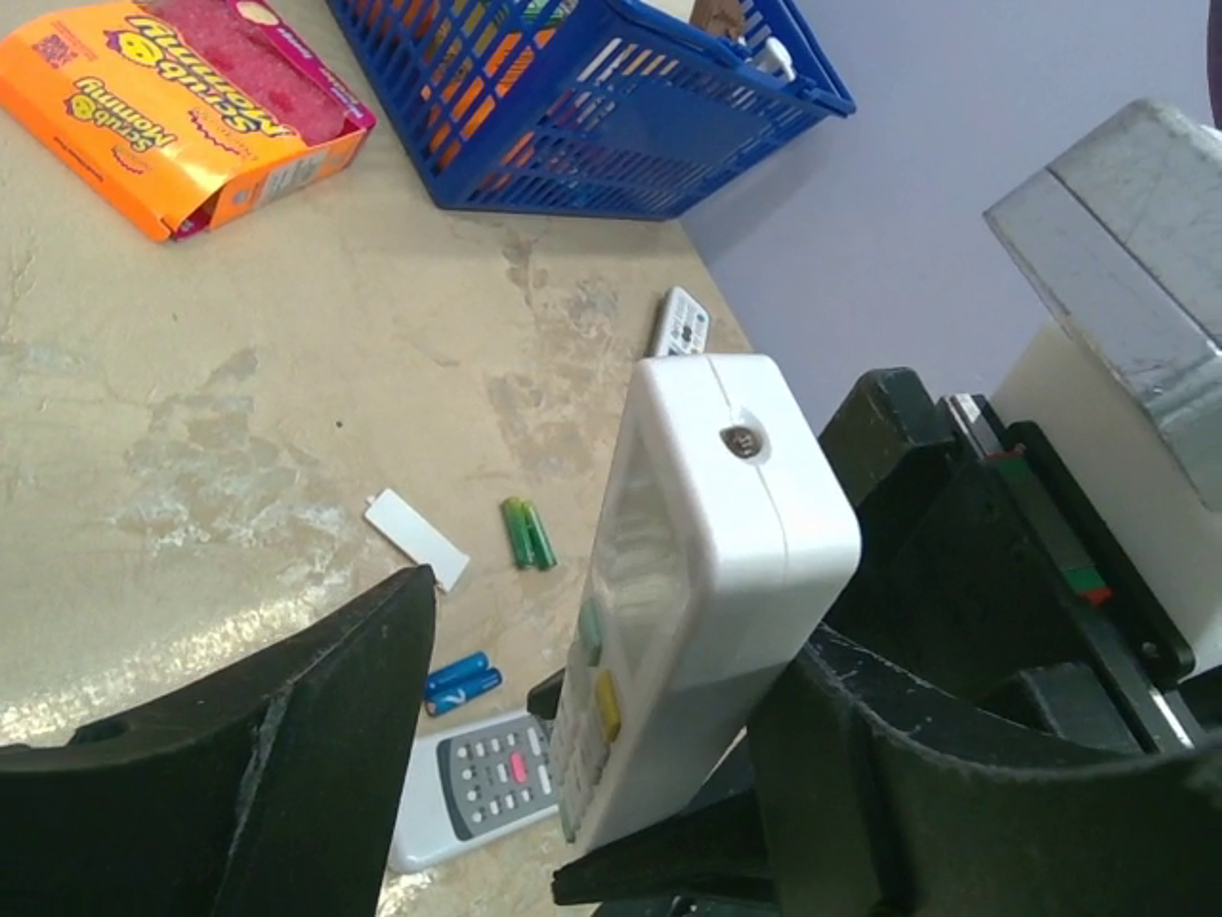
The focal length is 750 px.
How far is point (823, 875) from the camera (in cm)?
8.4
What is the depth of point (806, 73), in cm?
69.0
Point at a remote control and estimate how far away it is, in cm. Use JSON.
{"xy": [478, 784], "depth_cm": 34.6}
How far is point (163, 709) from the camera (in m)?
0.078
